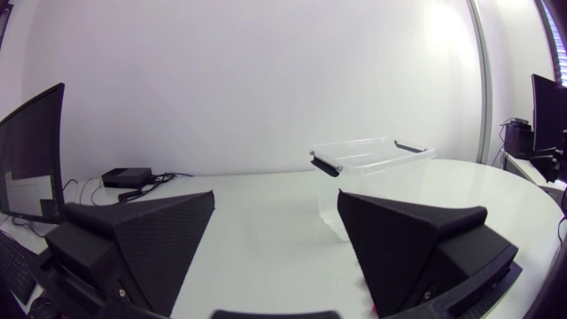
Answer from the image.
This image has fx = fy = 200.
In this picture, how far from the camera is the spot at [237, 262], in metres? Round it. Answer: ~0.33 metres
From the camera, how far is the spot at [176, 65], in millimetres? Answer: ~704 millimetres
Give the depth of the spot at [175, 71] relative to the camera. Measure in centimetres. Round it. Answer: ~71 centimetres
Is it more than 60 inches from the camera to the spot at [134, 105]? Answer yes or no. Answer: no
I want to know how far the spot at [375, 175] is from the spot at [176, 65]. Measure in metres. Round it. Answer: ~0.79 metres
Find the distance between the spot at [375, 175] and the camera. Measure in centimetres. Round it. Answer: ~33 centimetres
